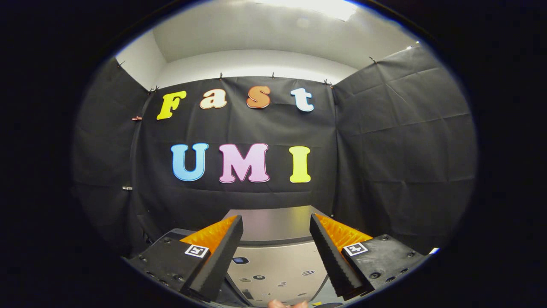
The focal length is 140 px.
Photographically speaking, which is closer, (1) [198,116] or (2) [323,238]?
(2) [323,238]

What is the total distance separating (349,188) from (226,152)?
3.057ft

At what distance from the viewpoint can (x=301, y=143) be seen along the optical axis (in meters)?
1.03

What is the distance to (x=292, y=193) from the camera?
3.185 ft

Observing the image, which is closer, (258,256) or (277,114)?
(258,256)

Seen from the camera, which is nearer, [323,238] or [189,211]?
[323,238]

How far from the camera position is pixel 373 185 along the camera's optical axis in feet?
2.29

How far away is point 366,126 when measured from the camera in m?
0.77

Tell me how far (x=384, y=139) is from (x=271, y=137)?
2.555 feet

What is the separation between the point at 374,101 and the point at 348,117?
283 mm

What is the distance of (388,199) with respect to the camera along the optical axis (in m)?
0.57

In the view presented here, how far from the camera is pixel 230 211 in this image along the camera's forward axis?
56.0 centimetres

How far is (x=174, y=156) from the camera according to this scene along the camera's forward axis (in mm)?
878

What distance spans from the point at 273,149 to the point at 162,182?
945 millimetres

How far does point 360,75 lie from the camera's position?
2.426 ft

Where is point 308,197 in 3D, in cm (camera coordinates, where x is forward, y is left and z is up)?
(98.1, -22.6, -31.8)

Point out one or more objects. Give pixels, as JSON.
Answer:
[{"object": "raised metallic band", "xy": [273, 224]}, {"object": "washer", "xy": [273, 267]}]

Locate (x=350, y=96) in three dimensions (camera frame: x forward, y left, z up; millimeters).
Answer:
(885, -573, 572)
